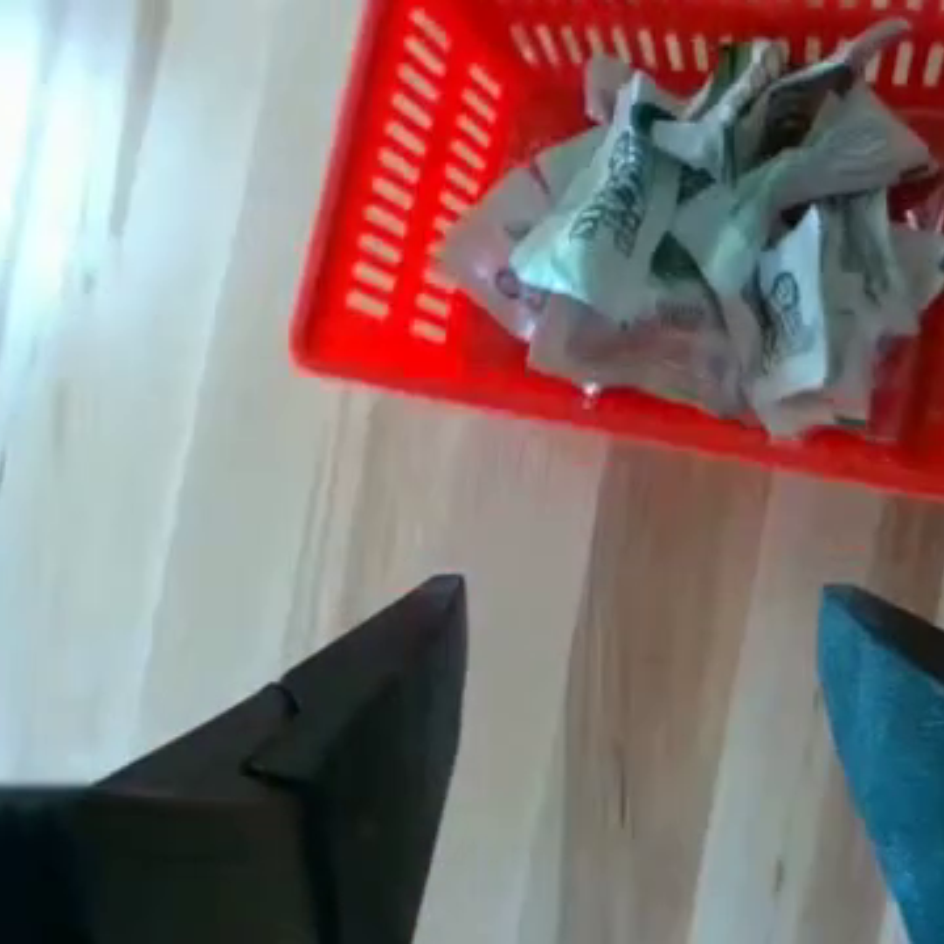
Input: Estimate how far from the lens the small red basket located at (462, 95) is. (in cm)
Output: Somewhere near 22.1 cm.
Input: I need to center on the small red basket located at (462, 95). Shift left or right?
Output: I'm going with left.
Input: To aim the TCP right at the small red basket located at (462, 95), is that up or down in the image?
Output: Nudge it up.
